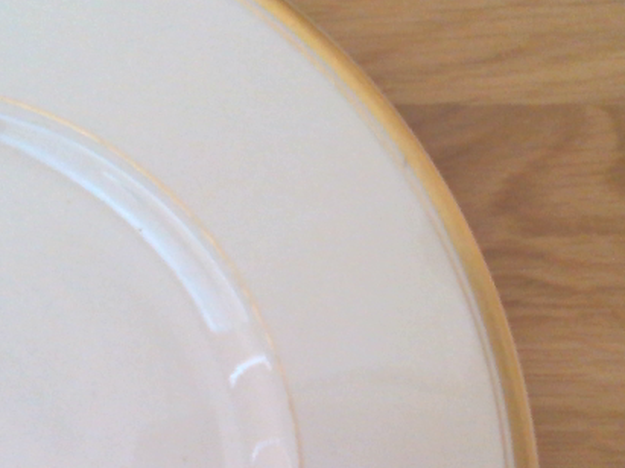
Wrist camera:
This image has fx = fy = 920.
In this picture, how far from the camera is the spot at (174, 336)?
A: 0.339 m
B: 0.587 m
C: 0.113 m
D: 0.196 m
D
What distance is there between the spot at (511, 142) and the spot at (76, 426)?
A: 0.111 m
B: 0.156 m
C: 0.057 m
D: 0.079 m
A
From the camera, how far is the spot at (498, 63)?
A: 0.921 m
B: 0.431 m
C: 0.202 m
C
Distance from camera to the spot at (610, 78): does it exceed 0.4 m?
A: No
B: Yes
A
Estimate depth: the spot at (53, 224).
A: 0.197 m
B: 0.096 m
A
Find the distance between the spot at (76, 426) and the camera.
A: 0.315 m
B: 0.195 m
B
